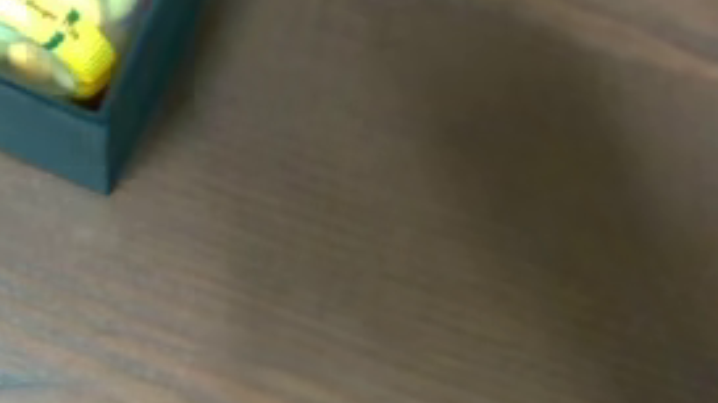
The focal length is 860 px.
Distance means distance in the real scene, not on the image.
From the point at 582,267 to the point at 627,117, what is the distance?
0.06m

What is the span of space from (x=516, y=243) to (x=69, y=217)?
0.16m

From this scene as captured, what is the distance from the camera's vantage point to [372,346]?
11.93 inches

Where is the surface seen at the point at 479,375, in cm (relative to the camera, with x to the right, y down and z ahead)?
(4.1, 6.1, 31.2)

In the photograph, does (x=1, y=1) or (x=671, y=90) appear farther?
(x=671, y=90)

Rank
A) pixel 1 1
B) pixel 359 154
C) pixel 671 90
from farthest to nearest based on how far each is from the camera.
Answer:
pixel 671 90, pixel 359 154, pixel 1 1

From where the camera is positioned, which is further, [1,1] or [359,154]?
[359,154]

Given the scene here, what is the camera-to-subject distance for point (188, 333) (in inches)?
11.24

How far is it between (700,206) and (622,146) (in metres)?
0.04

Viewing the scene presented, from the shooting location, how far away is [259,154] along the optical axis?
1.008ft

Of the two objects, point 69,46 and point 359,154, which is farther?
point 359,154

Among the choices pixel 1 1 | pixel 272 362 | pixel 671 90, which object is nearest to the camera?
pixel 1 1

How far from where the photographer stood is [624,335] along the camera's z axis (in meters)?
0.33

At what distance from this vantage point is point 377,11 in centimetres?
33.4

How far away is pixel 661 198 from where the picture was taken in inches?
13.73

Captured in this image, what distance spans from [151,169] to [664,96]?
0.659 ft

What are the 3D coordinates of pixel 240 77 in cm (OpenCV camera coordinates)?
(-4.4, -4.5, 31.2)

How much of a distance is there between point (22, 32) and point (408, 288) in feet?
0.54

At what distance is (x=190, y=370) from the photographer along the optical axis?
0.28m

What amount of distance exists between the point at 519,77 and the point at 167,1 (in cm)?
15.7

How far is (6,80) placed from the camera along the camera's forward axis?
0.22 metres

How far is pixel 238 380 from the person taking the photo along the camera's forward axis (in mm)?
287

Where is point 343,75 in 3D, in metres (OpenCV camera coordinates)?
(-0.007, -0.047, 0.324)
